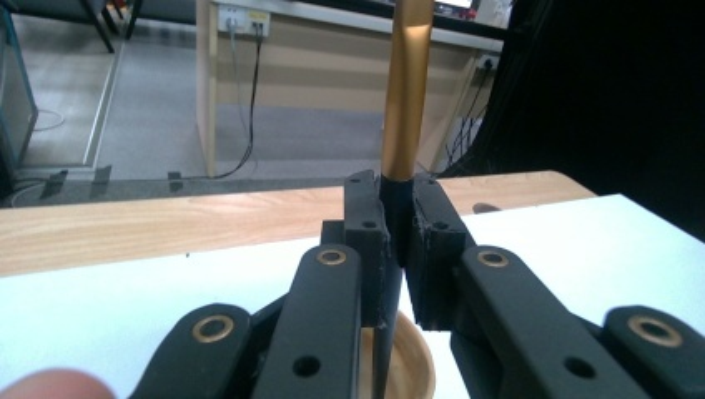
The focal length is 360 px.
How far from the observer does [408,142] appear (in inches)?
3.48

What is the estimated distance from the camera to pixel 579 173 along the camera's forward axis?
117.1 cm

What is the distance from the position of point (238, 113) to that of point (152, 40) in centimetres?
234.7

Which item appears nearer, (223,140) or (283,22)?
(283,22)

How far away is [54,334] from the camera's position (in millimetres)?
198

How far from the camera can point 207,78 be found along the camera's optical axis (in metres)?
1.424

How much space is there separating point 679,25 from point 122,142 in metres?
2.079

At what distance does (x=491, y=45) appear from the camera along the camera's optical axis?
1612 millimetres

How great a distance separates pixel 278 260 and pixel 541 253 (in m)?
0.264

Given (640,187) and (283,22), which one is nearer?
(640,187)

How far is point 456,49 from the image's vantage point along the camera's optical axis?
1.630 metres

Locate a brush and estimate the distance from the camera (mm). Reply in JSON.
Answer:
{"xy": [408, 92], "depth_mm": 83}

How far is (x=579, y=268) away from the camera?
356mm

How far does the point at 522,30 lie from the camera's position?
1.286 meters

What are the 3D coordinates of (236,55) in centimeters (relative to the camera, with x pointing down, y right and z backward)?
(-52.8, -42.2, -131.9)

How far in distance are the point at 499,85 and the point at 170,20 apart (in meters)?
3.025

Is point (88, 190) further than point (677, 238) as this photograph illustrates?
Yes

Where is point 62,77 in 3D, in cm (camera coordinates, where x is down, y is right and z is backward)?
(-73.2, -173.5, -214.3)
